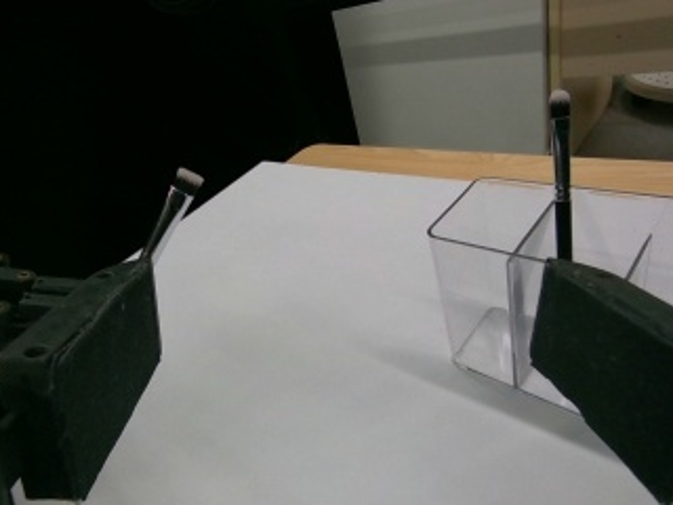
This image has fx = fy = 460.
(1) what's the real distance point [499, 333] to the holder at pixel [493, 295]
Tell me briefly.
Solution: About 0.026m, straight-line.
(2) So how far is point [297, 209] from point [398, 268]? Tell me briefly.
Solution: Straight line: 0.171m.
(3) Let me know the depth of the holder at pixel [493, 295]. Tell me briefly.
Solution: Maybe 0.231m.
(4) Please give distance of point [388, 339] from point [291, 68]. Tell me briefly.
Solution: About 1.380m apart.
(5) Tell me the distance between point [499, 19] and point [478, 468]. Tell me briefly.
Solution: 1.373m
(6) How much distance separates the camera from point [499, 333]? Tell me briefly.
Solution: Depth: 0.244m.
